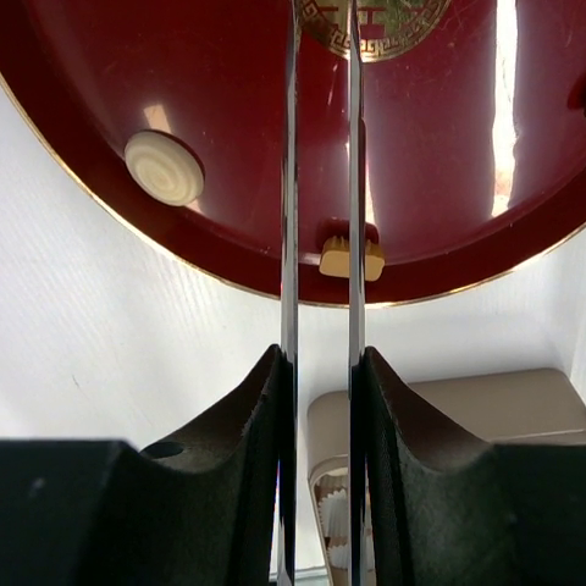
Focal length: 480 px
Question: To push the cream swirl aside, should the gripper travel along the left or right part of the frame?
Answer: left

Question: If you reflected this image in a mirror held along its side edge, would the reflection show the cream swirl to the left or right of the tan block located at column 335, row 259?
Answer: right

